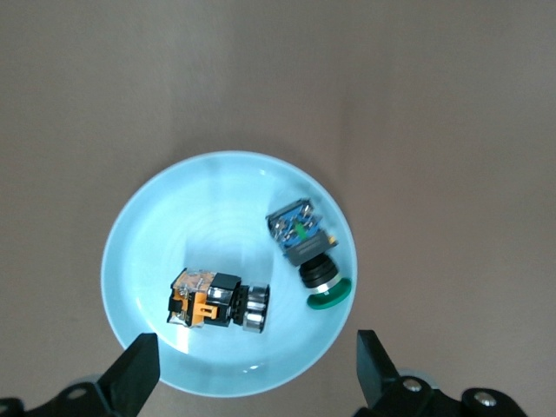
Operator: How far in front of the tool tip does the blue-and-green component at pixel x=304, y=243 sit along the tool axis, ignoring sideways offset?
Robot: 7.7 cm
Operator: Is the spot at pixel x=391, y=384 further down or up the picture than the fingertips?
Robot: Down
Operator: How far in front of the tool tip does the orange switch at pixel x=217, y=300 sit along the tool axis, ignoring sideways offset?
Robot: 6.1 cm
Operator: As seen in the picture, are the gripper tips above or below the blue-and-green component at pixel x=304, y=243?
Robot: Below
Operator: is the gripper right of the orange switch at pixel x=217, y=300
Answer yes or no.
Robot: Yes
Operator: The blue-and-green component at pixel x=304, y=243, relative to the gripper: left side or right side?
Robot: Right
